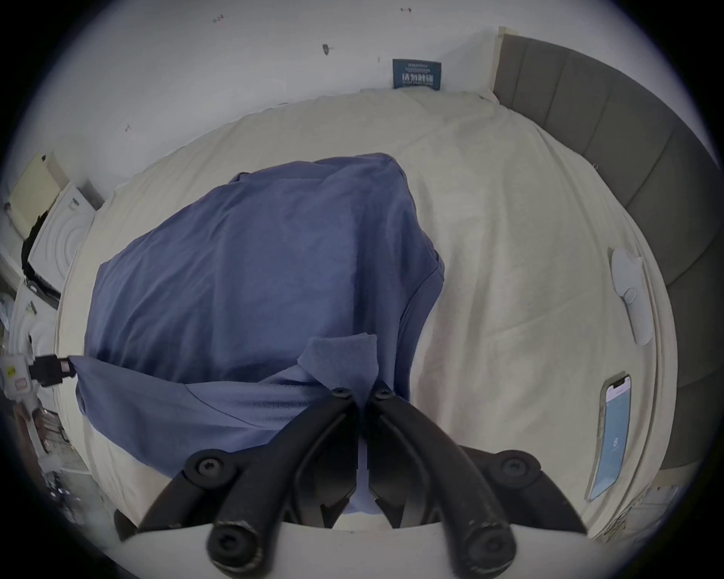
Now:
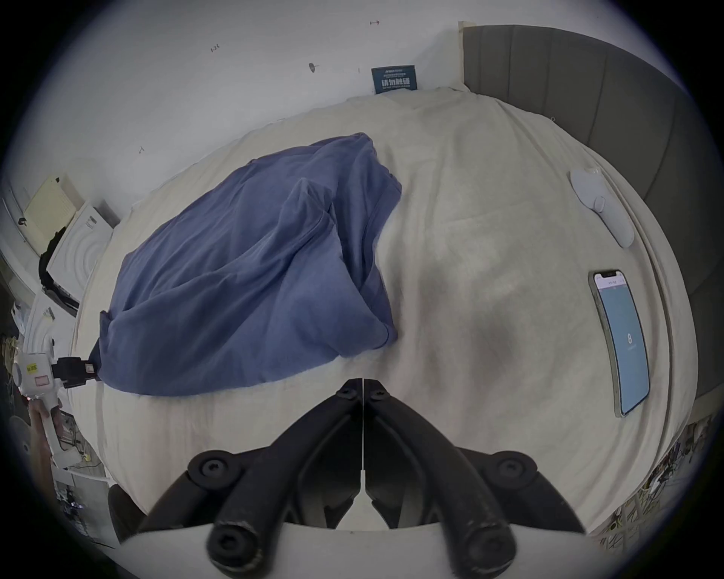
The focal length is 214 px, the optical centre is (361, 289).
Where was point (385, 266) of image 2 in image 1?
[417, 397]
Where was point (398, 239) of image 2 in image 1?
[436, 358]
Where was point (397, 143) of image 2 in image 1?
[433, 179]
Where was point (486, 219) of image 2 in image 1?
[531, 331]
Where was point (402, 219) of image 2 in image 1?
[442, 327]
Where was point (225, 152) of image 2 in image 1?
[215, 141]
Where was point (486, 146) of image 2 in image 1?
[535, 203]
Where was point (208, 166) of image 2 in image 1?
[194, 157]
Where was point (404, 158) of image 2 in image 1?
[445, 211]
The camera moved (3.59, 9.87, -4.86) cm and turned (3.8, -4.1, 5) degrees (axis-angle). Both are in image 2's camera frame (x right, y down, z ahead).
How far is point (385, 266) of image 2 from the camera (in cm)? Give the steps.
Same point in image 1: (417, 397)
Lens distortion: too large to triangulate
Depth ≈ 17.5 cm
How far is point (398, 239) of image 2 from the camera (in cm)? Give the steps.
Same point in image 1: (436, 358)
Lens distortion: small
Corrected for the turn = (436, 358) rotated by (-3.8, 4.1, -5) degrees = (462, 368)
Disparity in y = 368 - 239 = 129 px
Pixels from centre = 368 - 289 = 79 px
Depth = (focal length × move down - pixels from centre × move ahead) / disparity = (214 × 9.87 - 79 × (-4.86)) / 129 = (2112.18 - (-383.94)) / 129 = 2496.12 / 129 = 19.3 cm
